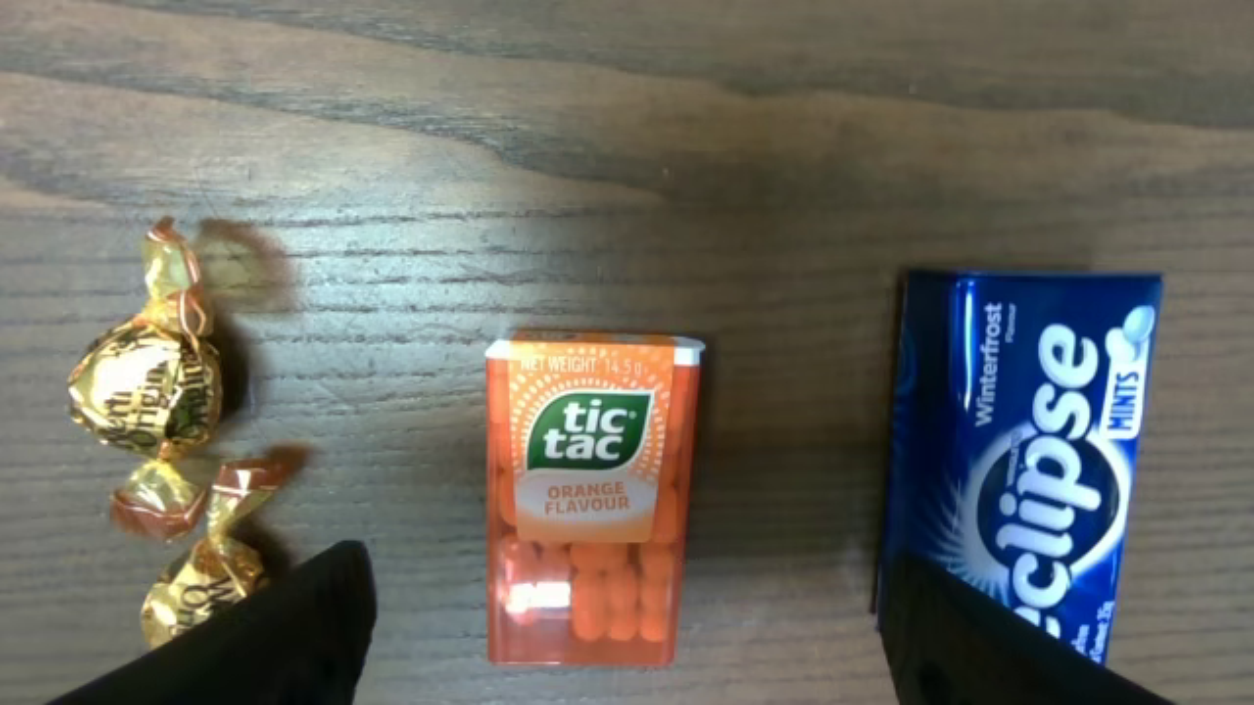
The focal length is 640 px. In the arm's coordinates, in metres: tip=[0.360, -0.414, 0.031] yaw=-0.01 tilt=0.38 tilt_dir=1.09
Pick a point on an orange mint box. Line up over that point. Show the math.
Orange mint box: at (592, 498)
Going straight down, the gripper lands at: (603, 538)
Offset right in the picture ≈ -0.002 m
Offset up in the picture ≈ 0.008 m
Picture right, in the arm's axes = (cos(yaw), sin(yaw)) = (cos(-0.01), sin(-0.01)) = (1.000, -0.010)
Picture up, in the arm's axes = (-sin(yaw), cos(yaw)) = (0.010, 1.000)
Move = offset right × picture right + offset up × picture up = -0.002 × (1.000, -0.010) + 0.008 × (0.010, 1.000) = (-0.002, 0.008) m
Target = tip + move = (0.360, -0.414) + (-0.002, 0.008) = (0.358, -0.406) m
Length of the move = √((-0.002)² + 0.008²) = 0.008 m
Lined up already (within 0.02 m)? 0.008 < 0.02, so yes
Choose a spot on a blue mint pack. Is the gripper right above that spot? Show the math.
Blue mint pack: at (1029, 470)
Going straight down, the gripper lands at: (603, 538)
Offset right in the picture ≈ 0.071 m
Offset up in the picture ≈ 0.015 m
Picture right, in the arm's axes = (cos(yaw), sin(yaw)) = (cos(-0.01), sin(-0.01)) = (1.000, -0.010)
Picture up, in the arm's axes = (-sin(yaw), cos(yaw)) = (0.010, 1.000)
Move = offset right × picture right + offset up × picture up = 0.071 × (1.000, -0.010) + 0.015 × (0.010, 1.000) = (0.071, 0.014) m
Target = tip + move = (0.360, -0.414) + (0.071, 0.014) = (0.431, -0.400) m
Length of the move = √(0.071² + 0.014²) = 0.072 m
Lined up (within 0.02 m)? 0.072 ≥ 0.02, so no
